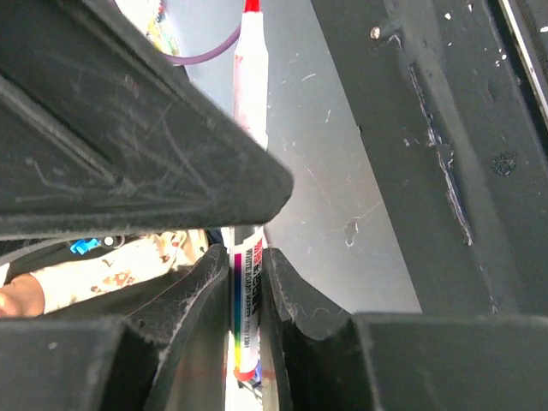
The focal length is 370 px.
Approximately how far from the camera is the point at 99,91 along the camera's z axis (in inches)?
2.79

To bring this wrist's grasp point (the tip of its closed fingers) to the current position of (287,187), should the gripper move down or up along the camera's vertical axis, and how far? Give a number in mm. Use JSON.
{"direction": "up", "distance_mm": 22}

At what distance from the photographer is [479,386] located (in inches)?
1.17

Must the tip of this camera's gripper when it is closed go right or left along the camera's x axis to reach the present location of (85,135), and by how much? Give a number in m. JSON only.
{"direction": "left", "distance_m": 0.025}

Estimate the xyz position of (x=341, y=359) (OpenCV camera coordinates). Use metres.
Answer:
(0.006, 0.014, 0.035)

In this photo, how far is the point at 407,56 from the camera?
0.27 m

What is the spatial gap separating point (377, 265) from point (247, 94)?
30.5cm

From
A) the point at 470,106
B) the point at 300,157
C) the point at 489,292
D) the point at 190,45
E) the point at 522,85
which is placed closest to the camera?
the point at 522,85

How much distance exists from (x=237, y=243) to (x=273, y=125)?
36.6cm

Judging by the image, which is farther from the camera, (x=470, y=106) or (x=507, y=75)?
(x=470, y=106)

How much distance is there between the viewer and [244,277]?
115mm

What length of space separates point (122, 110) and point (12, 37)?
0.02 metres

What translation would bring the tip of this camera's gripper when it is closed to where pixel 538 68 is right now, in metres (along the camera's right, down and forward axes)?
(0.155, -0.093, 0.060)

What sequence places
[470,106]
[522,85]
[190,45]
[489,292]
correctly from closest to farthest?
[522,85]
[470,106]
[489,292]
[190,45]

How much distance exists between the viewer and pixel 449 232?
287 millimetres

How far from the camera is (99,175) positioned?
0.07 metres

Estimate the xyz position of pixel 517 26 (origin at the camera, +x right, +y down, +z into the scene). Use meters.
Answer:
(0.134, -0.099, 0.211)

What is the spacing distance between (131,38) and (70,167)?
0.089 ft

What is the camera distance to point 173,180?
75 millimetres

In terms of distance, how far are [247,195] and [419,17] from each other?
243 mm

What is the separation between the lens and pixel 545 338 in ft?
0.11

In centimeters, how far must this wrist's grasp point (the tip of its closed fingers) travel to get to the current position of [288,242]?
37.1

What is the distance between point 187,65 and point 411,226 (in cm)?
50.4

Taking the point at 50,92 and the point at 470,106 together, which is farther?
the point at 470,106

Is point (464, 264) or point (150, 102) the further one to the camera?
point (464, 264)

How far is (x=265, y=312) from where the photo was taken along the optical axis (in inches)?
4.43

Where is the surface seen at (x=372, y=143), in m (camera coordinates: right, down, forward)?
(0.085, -0.054, 0.329)
